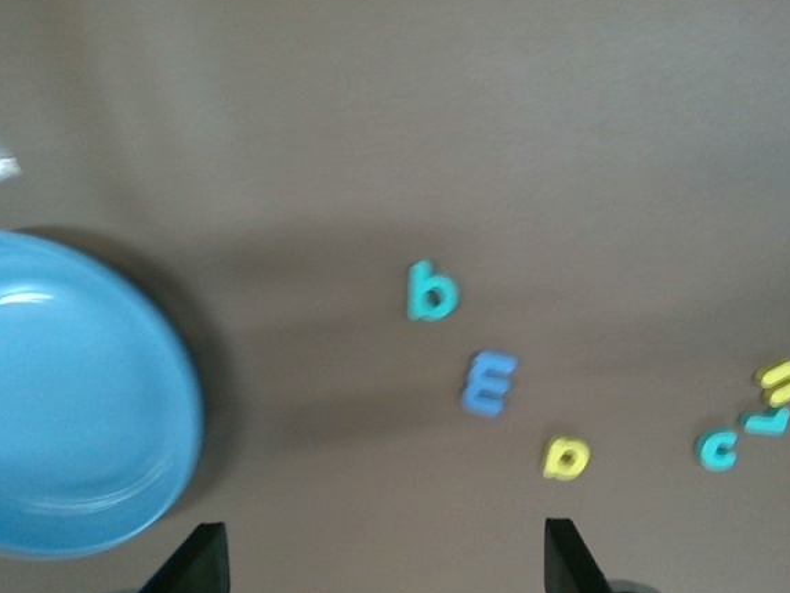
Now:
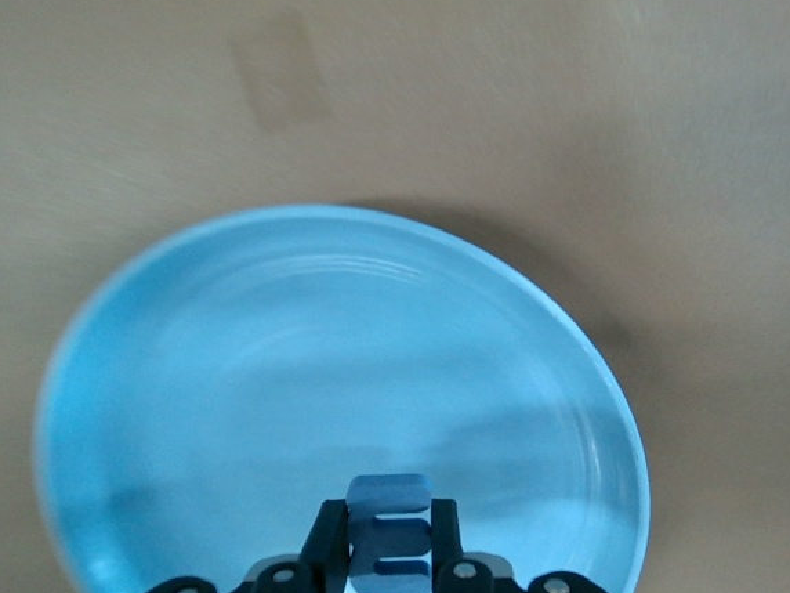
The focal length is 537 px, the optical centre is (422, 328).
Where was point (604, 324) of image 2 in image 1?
[185, 295]
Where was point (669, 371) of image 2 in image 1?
[224, 321]
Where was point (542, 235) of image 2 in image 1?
[143, 246]
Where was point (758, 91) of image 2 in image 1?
[239, 174]
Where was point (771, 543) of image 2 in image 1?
[301, 421]
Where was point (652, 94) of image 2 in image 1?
[187, 174]
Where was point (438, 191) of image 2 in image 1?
[83, 221]
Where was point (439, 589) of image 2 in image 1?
on the gripper
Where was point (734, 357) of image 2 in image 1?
[257, 313]
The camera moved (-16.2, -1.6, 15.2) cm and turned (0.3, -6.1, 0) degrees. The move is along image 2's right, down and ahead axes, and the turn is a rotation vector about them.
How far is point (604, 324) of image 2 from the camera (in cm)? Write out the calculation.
Match in image 1: (185, 295)
Lens distortion: small
Corrected for the turn = (185, 295) rotated by (-0.3, 6.1, 0) degrees = (251, 299)
Disparity in x = 251 − 604 = -353 px
Pixels from centre = 251 − 422 = -171 px
Depth = (focal length × move right − pixels from centre × move ahead) ÷ disparity = (537 × (-16.2) − (-171) × 15.2) ÷ (-353) = (-8699.4 − (-2599.2)) ÷ (-353) = -6100.2 ÷ (-353) = 17.3 cm
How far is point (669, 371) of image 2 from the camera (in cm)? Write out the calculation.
Match in image 1: (224, 321)
Lens distortion: small
Corrected for the turn = (224, 321) rotated by (-0.3, 6.1, 0) degrees = (287, 324)
Disparity in x = 287 − 669 = -382 px
Pixels from centre = 287 − 422 = -135 px
Depth = (focal length × move right − pixels from centre × move ahead) ÷ disparity = (537 × (-16.2) − (-135) × 15.2) ÷ (-382) = (-8699.4 − (-2052)) ÷ (-382) = -6647.4 ÷ (-382) = 17.4 cm
